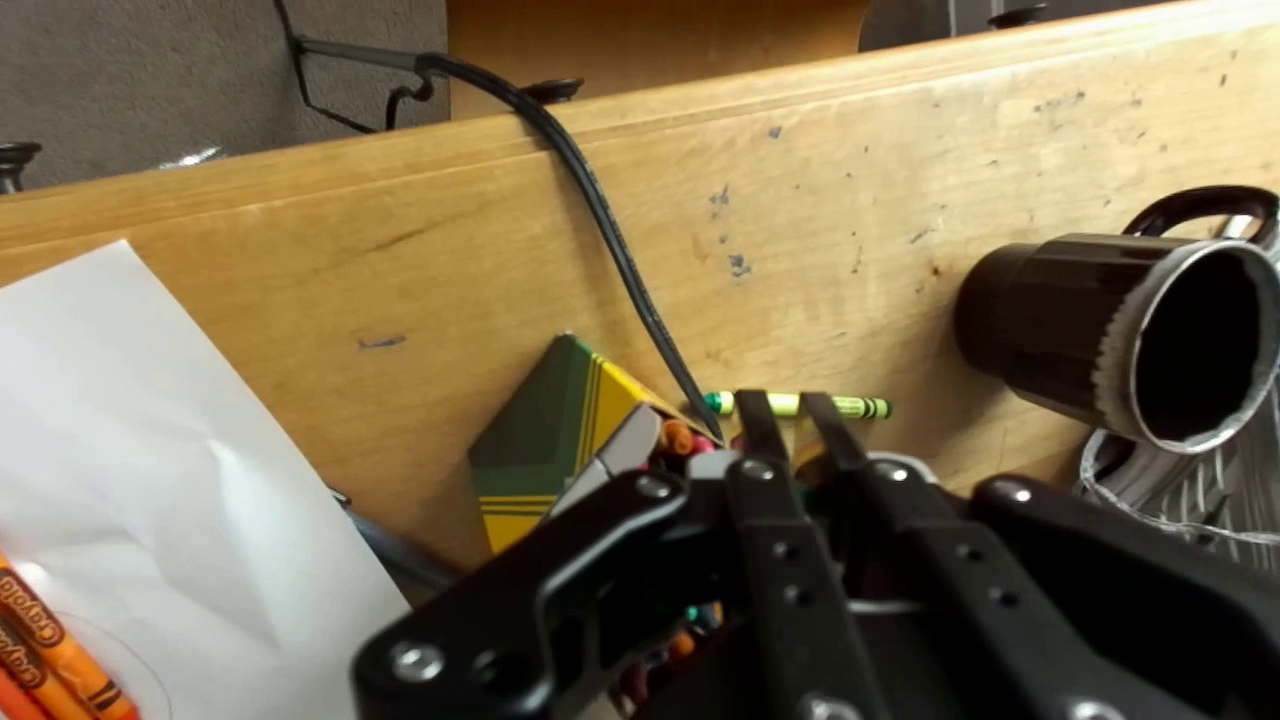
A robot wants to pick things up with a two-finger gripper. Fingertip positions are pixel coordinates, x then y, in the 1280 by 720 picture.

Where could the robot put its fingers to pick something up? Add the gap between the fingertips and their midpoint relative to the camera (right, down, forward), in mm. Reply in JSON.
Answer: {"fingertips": [[591, 300], [660, 256]], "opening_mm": 30, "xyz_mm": [-7, -30, 258]}

